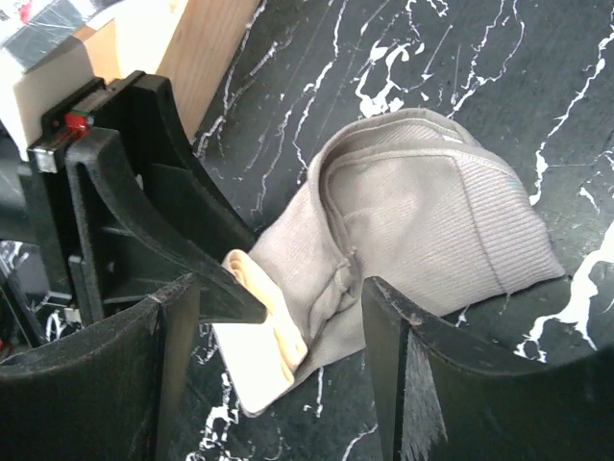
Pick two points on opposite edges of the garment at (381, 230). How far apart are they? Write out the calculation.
Actual size ≈ 12.3 cm
Opposite edges: (270, 276), (515, 175)
Size in pixels = √((515 − 270)² + (276 − 175)²) = 265 px
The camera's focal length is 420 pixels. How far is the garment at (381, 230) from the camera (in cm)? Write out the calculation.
Depth = focal length × actual size / size in pixels = 420 × 12.3 / 265 = 19.5 cm
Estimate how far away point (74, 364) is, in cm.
7.1
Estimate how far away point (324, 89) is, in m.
0.247
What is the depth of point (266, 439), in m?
0.241
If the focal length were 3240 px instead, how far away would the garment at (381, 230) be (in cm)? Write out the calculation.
Depth = focal length × actual size / size in pixels = 3240 × 12.3 / 265 = 150.4 cm
